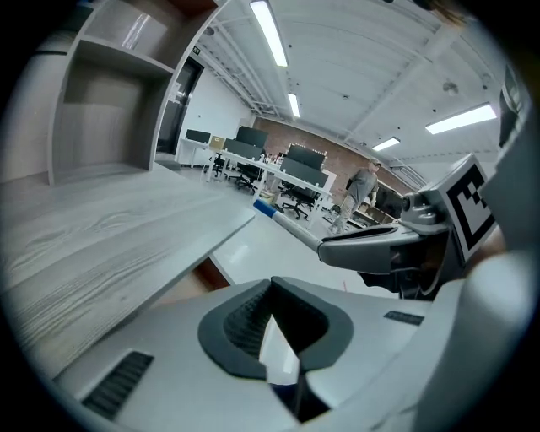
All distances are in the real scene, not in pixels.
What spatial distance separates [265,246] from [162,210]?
1.297m

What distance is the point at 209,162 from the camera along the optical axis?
11.269 ft

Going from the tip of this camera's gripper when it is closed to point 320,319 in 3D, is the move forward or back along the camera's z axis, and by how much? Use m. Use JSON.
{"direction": "back", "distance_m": 0.061}

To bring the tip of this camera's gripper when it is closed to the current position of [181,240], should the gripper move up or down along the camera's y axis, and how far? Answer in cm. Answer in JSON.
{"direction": "up", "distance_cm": 2.2}

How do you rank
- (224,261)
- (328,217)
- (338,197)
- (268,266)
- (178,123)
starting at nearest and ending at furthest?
(224,261) < (268,266) < (178,123) < (328,217) < (338,197)

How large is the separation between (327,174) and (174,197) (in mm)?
2154

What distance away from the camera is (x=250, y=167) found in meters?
2.783

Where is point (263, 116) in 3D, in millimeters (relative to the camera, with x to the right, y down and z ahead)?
(-163, -3753, 4213)

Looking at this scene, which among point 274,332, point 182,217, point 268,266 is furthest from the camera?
point 268,266

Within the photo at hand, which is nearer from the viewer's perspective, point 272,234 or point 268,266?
point 268,266

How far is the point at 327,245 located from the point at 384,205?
581.6cm

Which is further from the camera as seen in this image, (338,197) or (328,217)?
(338,197)

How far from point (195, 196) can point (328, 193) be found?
2.082 m

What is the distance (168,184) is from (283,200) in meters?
3.194

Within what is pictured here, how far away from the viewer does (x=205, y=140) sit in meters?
2.284

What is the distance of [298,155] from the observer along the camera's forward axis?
2.009 metres

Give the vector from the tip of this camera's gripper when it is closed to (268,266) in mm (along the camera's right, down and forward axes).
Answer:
(0, 444, 1035)

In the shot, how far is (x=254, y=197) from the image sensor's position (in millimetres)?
2402

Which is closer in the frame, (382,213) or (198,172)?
(198,172)

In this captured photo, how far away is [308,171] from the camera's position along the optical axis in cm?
196.8

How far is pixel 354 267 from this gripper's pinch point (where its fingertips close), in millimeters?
76

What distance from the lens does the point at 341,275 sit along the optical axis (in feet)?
4.559

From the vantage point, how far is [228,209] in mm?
242

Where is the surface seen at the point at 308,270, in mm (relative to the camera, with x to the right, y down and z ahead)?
(442, 626, 1291)

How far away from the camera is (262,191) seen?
94.71 inches

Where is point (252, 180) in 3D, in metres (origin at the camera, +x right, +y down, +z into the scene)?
(-0.368, -0.784, 3.013)

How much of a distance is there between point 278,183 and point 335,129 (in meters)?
3.292
